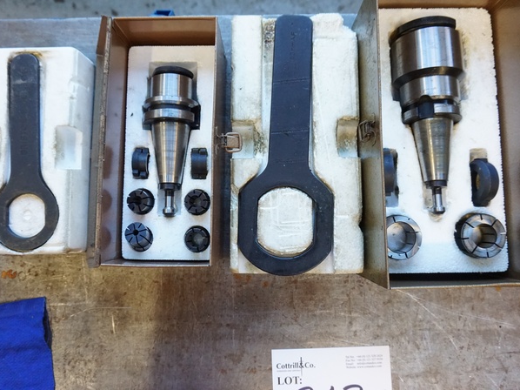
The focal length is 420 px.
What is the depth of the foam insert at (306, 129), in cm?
51.9
